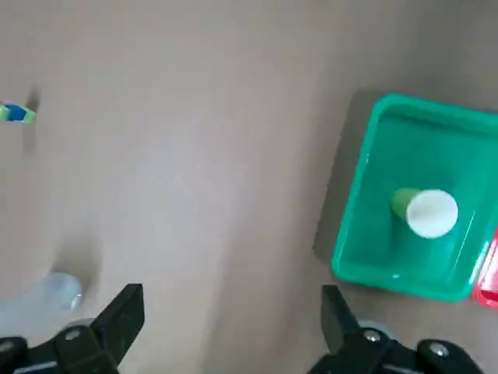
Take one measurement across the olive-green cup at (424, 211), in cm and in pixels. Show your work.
True size ~ 7.2 cm
Edges: (424, 237), (425, 189)
Apparent size = sqrt((425 - 424)**2 + (237 - 189)**2) = 48 px
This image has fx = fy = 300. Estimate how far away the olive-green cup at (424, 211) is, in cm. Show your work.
Depth = focal length * true size / apparent size = 300 * 7.2 / 48 = 45.0 cm
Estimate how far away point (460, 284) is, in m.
0.547
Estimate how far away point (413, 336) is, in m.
0.593
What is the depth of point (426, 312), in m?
0.584
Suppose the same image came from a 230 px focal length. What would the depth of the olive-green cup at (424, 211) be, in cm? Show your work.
Depth = focal length * true size / apparent size = 230 * 7.2 / 48 = 34.5 cm
